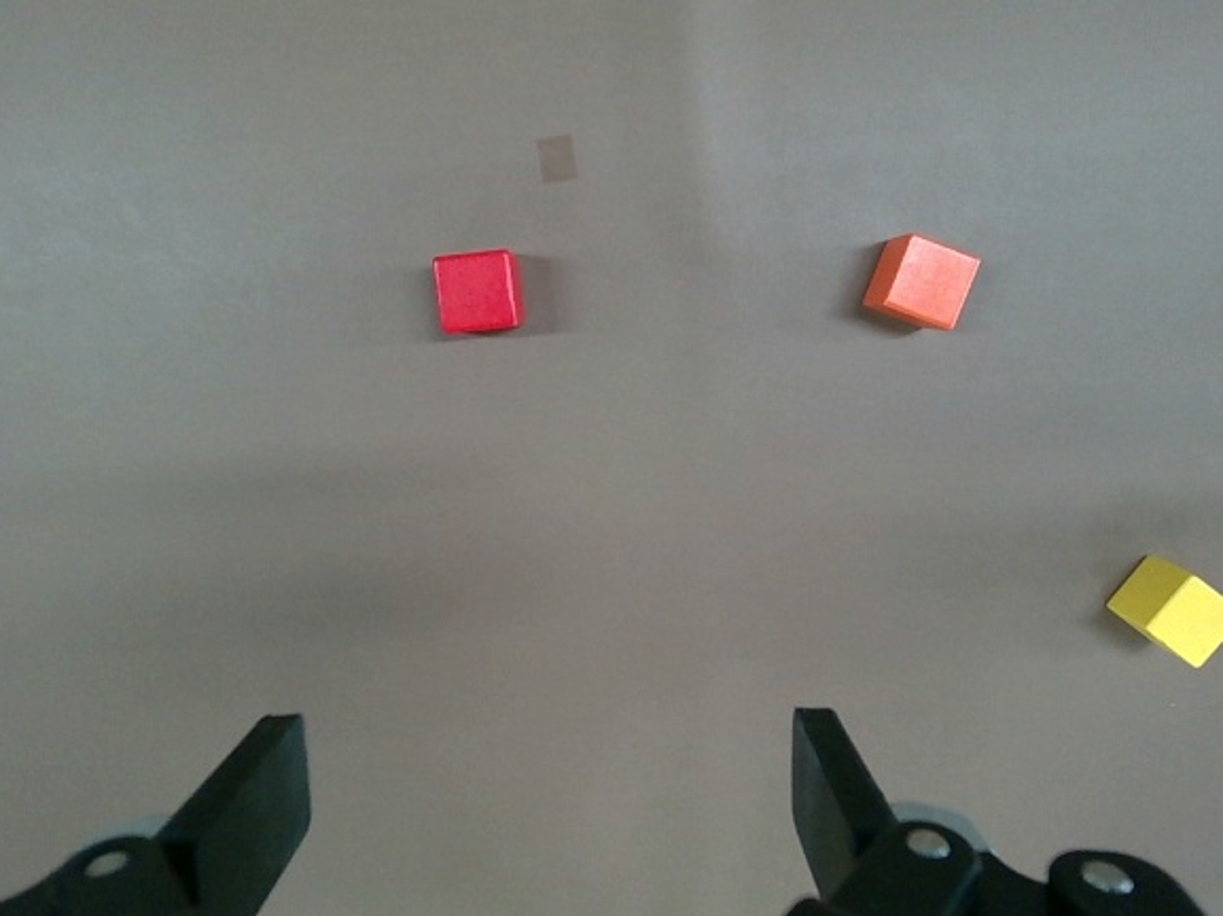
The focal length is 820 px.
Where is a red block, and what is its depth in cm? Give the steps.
Location: (475, 291)
Endpoints: (435, 298), (521, 288)
Size in pixels = sqrt((521 - 435)^2 + (298 - 288)^2) = 87 px
Physical size ≈ 5.6 cm
Depth = focal length * physical size / size in pixels = 820 * 5.6 / 87 = 52.8 cm
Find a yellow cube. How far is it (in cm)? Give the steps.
Location: (1175, 609)
Endpoints: (1153, 641), (1196, 578)
Size in pixels = sqrt((1196 - 1153)^2 + (641 - 578)^2) = 76 px
Physical size ≈ 5.2 cm
Depth = focal length * physical size / size in pixels = 820 * 5.2 / 76 = 56.1 cm
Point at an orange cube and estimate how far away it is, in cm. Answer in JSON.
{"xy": [920, 280], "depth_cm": 52.6}
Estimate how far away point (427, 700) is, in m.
0.612
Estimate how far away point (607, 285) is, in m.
0.572
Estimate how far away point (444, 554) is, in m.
0.597
